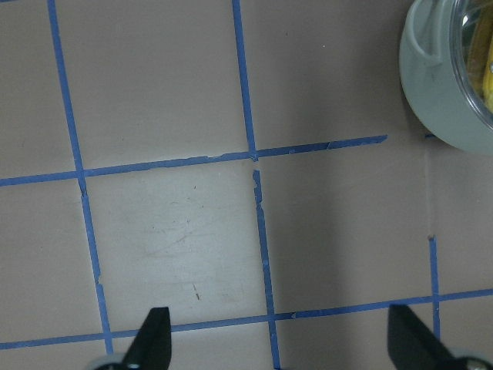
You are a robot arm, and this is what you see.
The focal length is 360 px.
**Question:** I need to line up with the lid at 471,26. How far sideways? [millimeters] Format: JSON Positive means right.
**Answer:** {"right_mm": 253}

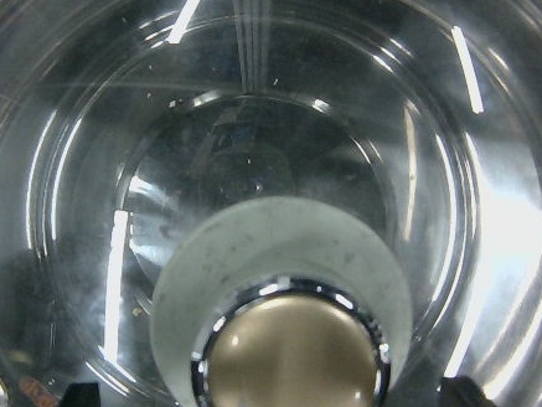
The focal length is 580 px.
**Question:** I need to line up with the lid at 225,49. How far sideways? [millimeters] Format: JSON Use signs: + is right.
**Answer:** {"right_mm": -11}

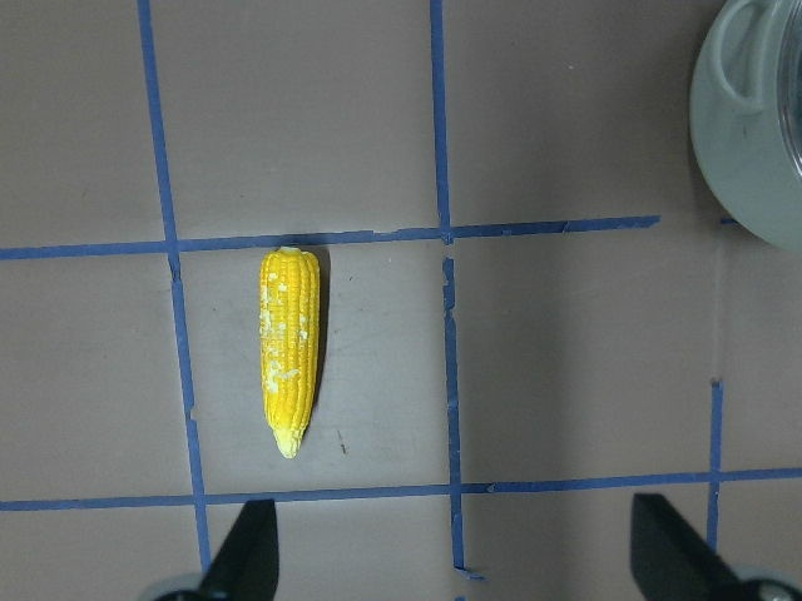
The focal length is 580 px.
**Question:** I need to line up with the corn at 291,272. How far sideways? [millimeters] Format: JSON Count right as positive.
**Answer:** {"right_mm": -105}

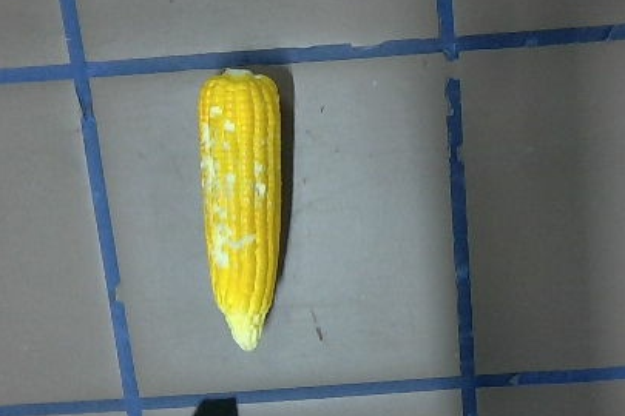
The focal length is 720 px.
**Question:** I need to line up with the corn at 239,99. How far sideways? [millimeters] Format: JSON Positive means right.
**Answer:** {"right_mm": -106}

